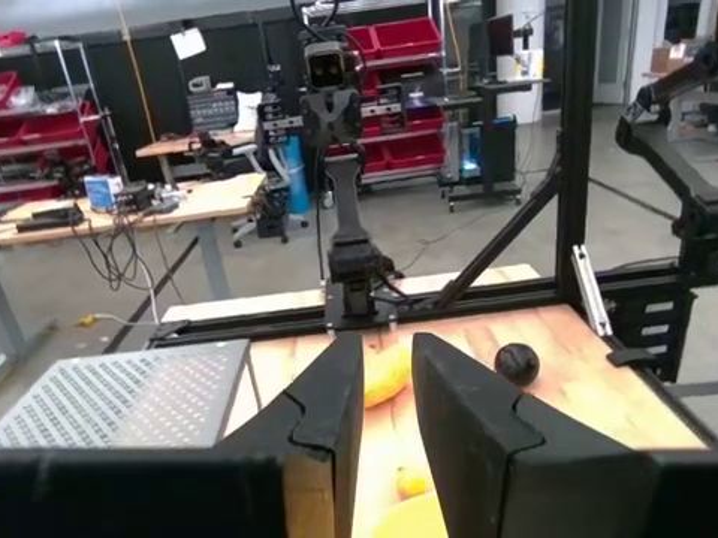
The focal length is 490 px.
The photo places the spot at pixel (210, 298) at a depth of 3.01 m.
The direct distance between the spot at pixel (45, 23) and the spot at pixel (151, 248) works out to 2.60 m.
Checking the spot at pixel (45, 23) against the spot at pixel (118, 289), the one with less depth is the spot at pixel (118, 289).
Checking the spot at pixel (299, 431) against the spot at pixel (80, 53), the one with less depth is the spot at pixel (299, 431).
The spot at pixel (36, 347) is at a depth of 2.71 m.
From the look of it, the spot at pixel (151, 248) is 3.70 m from the camera.
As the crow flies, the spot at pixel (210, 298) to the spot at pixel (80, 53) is 3.07 m.
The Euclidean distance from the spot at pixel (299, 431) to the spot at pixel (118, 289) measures 3.66 m.
